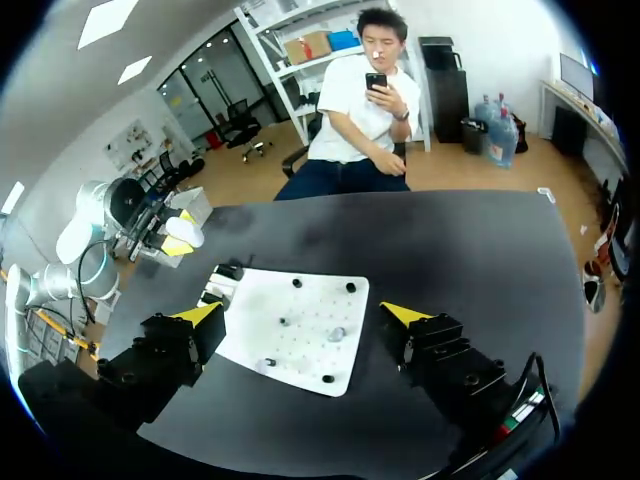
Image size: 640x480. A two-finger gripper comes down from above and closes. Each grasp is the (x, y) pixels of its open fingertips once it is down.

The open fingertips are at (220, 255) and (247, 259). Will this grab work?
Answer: No

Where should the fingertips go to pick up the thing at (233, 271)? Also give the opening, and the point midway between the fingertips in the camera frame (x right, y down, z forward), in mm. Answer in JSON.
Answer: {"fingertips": [[227, 285], [236, 265]], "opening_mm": 41, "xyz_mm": [-137, 77, 361]}

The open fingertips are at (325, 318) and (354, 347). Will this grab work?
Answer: Yes

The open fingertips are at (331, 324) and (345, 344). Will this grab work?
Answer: Yes

